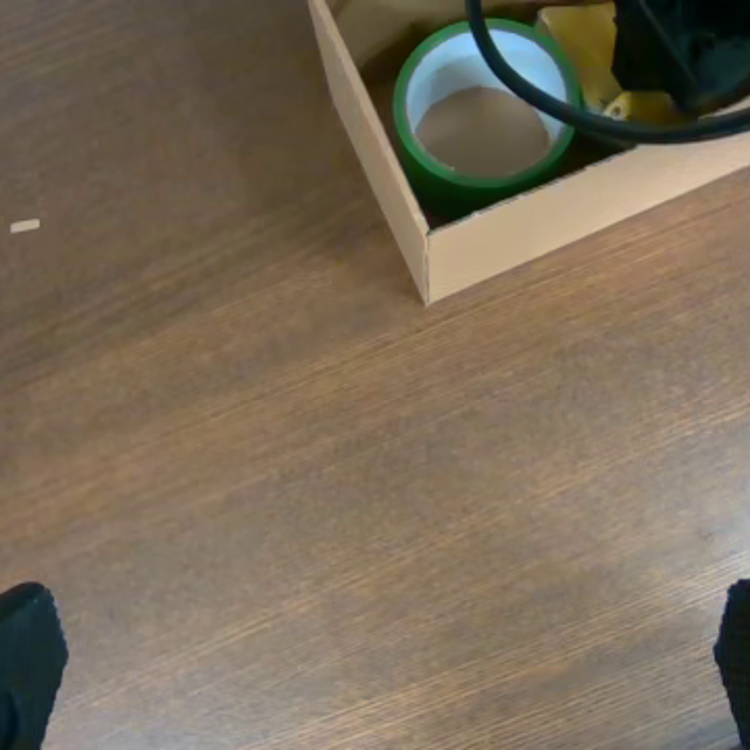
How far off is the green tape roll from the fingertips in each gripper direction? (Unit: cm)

Right: 2.4 centimeters, up: 6.1 centimeters, forward: 31.9 centimeters.

